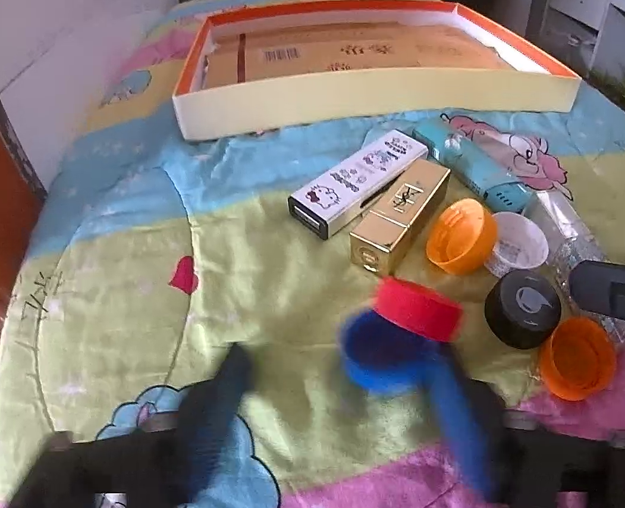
Pick the nearer of the point at (320, 11) and the point at (436, 344). the point at (436, 344)
how much further is the point at (432, 380) than the point at (504, 475) from the cam
[centimeters] 4 cm
How far is the point at (319, 470) from me, looking through this camera in centimeters? 10 cm
What's the camera's distance to the point at (241, 151) in centimeters? 20 cm
